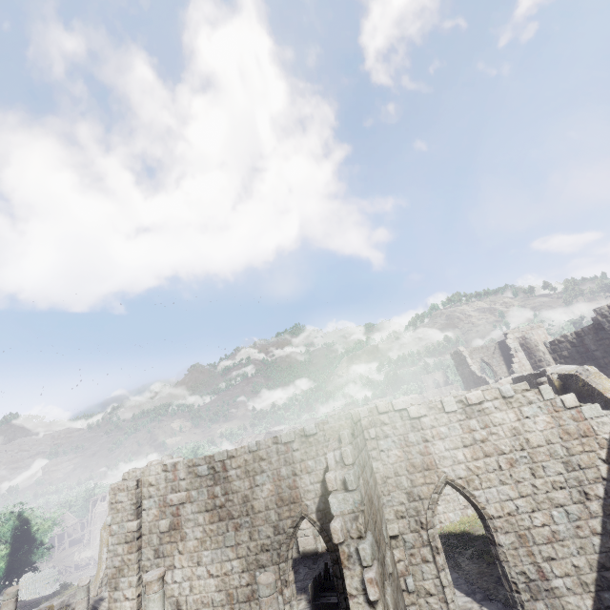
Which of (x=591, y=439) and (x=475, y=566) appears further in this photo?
(x=475, y=566)

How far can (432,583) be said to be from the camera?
31.2 ft

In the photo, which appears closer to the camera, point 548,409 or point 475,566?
point 548,409

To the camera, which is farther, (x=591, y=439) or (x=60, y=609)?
(x=60, y=609)

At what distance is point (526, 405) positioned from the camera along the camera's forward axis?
34.3ft

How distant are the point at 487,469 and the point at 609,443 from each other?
3.69 meters

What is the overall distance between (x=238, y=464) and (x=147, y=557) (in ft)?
16.0

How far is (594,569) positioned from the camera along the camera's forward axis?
8.80 metres

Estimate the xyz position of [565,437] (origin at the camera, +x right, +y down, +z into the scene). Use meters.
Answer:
(8.42, 4.29, 9.85)

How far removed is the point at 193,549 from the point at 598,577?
13026mm

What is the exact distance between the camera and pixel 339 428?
8.63m

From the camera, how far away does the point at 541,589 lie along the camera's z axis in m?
8.95

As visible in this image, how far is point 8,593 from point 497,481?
69.1ft

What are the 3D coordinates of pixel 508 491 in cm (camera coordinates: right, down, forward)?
(656, 600, 983)

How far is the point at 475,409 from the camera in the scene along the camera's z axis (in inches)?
425

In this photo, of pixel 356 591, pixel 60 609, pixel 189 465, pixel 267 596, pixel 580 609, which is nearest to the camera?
pixel 356 591

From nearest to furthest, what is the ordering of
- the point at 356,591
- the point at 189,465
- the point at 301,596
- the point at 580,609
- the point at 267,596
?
the point at 356,591
the point at 267,596
the point at 580,609
the point at 189,465
the point at 301,596

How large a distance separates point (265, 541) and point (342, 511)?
6.36m

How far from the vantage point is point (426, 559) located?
32.0 feet

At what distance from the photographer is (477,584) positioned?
1162 cm

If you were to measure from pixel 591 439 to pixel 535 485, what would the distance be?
2294 millimetres

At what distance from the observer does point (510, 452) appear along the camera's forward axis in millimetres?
10094

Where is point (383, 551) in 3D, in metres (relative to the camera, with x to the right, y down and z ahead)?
(2.07, 6.50, 8.05)
